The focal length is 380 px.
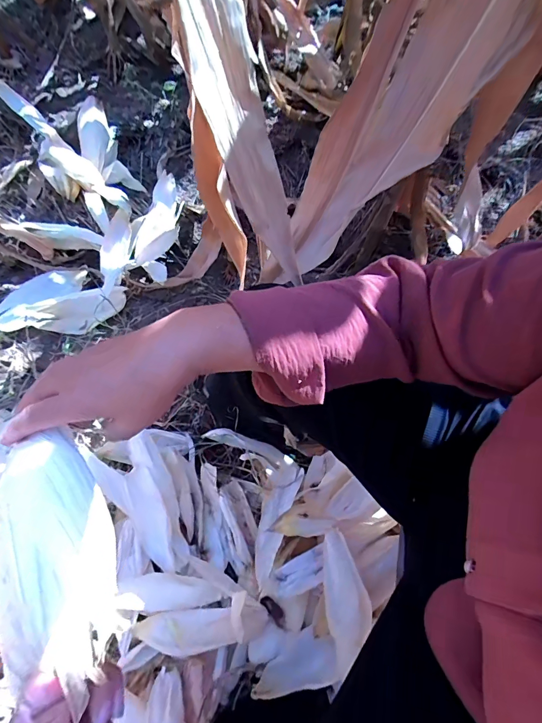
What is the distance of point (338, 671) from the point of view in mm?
564

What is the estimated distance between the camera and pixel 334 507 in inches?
26.09

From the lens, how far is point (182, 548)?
69.8 cm

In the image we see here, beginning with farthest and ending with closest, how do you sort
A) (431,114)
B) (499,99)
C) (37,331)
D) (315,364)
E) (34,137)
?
1. (34,137)
2. (37,331)
3. (499,99)
4. (431,114)
5. (315,364)

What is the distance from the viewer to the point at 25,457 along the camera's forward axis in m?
0.27

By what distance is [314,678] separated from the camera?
1.862 ft

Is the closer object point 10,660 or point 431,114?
point 10,660

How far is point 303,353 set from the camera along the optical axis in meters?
0.29

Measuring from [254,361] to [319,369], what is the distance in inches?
2.09

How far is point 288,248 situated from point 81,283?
2.093 ft

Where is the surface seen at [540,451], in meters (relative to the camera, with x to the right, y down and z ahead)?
(0.158, 0.053, 0.221)

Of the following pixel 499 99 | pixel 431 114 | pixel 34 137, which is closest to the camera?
pixel 431 114

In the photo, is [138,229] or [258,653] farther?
[138,229]

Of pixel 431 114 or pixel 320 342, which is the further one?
pixel 431 114

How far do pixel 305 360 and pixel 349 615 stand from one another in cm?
49.5

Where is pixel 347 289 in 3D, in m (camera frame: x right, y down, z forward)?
(0.064, -0.060, 0.316)

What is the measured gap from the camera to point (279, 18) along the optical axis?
909 mm

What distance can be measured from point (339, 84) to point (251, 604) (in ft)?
3.74

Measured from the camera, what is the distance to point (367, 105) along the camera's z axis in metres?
0.45

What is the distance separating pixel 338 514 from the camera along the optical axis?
2.145 feet

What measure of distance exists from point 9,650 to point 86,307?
68.2 centimetres

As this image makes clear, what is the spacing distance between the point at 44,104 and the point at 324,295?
1081 mm

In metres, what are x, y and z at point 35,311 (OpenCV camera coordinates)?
(-0.491, -0.105, 0.787)
